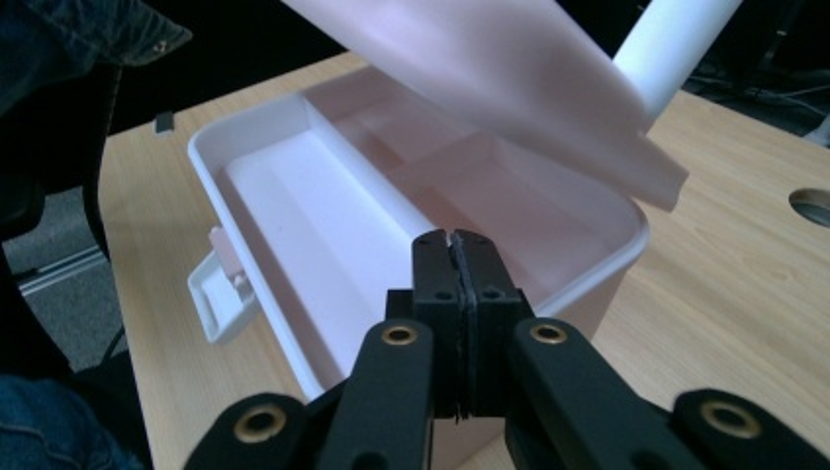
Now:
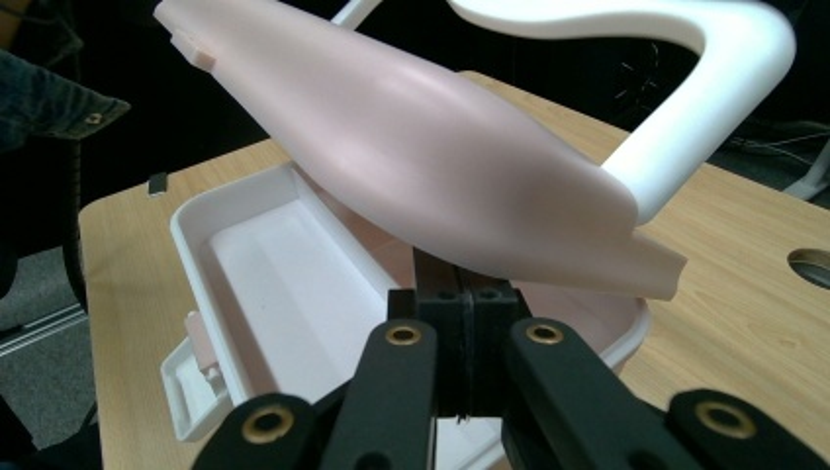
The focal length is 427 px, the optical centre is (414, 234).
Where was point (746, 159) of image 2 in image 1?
[760, 109]
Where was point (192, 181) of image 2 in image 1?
[198, 119]
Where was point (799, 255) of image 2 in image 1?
[800, 195]
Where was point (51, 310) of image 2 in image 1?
[64, 254]
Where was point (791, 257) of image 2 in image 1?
[793, 197]
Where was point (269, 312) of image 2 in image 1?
[286, 232]
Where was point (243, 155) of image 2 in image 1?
[249, 94]
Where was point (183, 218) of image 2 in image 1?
[199, 143]
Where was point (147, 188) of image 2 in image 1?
[154, 127]
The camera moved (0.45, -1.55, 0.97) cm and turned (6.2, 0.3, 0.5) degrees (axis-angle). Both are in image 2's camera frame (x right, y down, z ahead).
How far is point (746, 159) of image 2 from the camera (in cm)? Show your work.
Match in image 1: (760, 109)
Lens distortion: small
Without the rotation = (760, 109) rotated by (-6.2, -0.3, -0.5) degrees = (747, 155)
Shift in y = 155 − 159 = -4 px, too small to triangulate
Depth by eye ≈ 159.7 cm
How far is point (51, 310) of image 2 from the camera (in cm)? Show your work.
Match in image 1: (64, 254)
Lens distortion: small
Without the rotation = (64, 254) rotated by (-6.2, -0.3, -0.5) degrees = (57, 304)
Shift in x = 57 − 51 = 6 px, too small to triangulate
Depth by eye ≈ 124.1 cm
